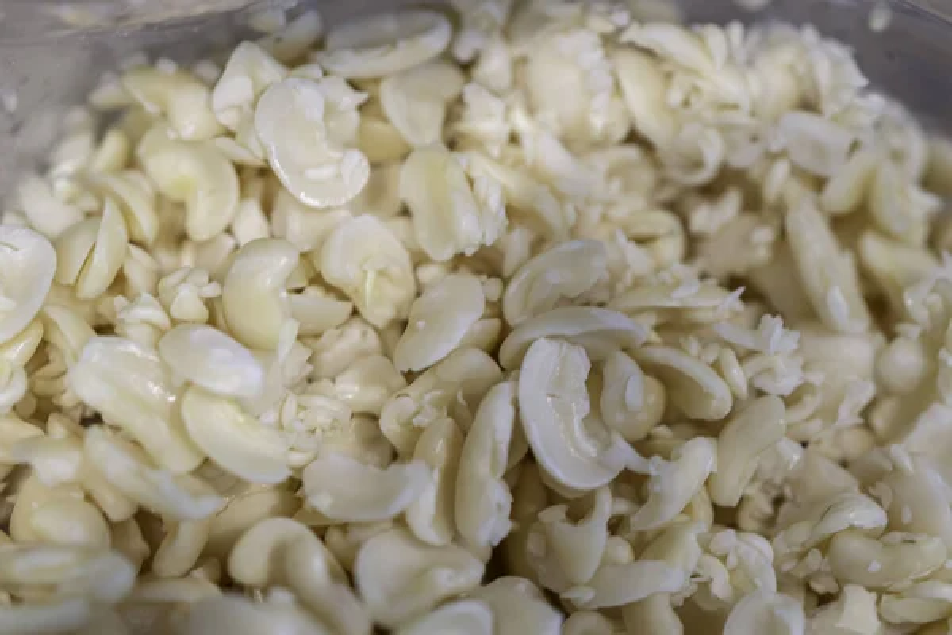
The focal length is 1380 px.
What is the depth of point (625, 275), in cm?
15.3
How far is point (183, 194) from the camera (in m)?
0.149
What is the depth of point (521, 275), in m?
0.145
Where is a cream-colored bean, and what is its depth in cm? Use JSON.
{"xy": [486, 472], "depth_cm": 12.9}
